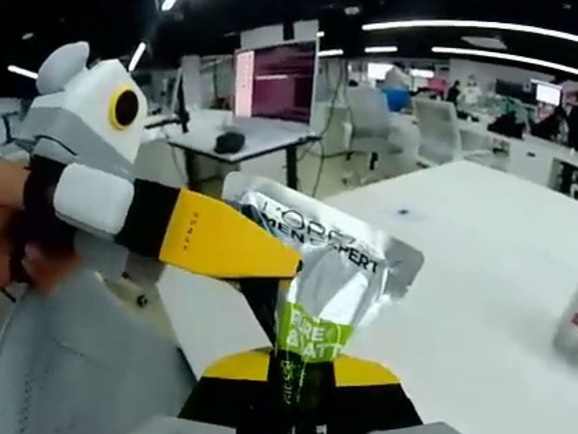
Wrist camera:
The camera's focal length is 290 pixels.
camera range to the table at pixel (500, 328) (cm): 27.1
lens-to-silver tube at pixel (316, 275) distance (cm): 9.2
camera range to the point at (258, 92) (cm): 77.7
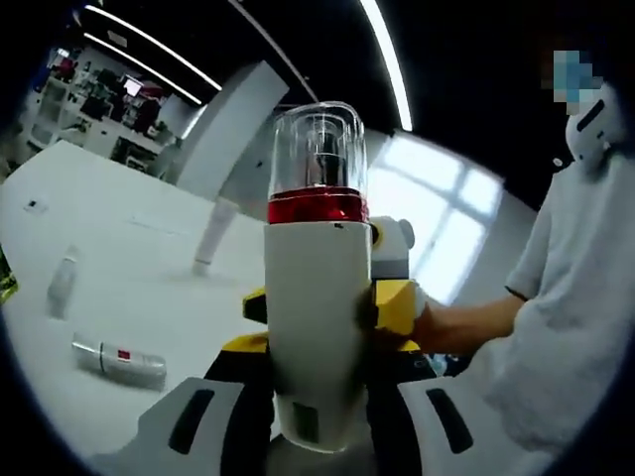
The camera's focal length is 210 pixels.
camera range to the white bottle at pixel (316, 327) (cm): 7.4
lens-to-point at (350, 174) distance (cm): 7.7
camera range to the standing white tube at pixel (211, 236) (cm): 41.5
